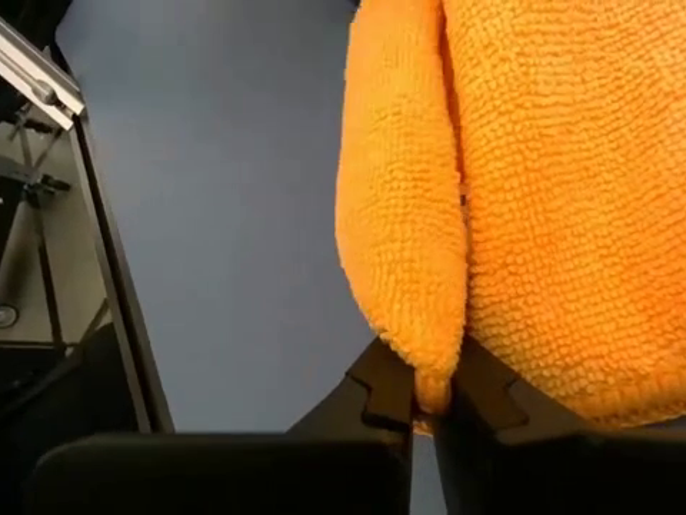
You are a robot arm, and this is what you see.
**Question:** Determine the distance from the point at (x=257, y=332) to the point at (x=123, y=29). (in centimeters) Return JSON.
**Answer:** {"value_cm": 21.2}

**Question:** Measure the straight-line distance from the point at (x=399, y=226) to the point at (x=610, y=352). (in centimeters) Return JSON.
**Answer:** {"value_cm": 4.6}

**Question:** What's the depth of the point at (x=483, y=469) in this frame, in centimeters? Return JSON.
**Answer:** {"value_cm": 6.1}

**Question:** What depth would a depth sensor at the camera report for the point at (x=123, y=29), in centimeters? Return JSON.
**Answer:** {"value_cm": 26.2}

